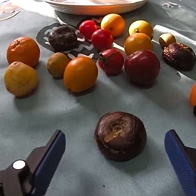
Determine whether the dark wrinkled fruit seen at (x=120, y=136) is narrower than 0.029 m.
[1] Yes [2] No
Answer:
2
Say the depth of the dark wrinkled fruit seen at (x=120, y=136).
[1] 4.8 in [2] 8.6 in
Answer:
1
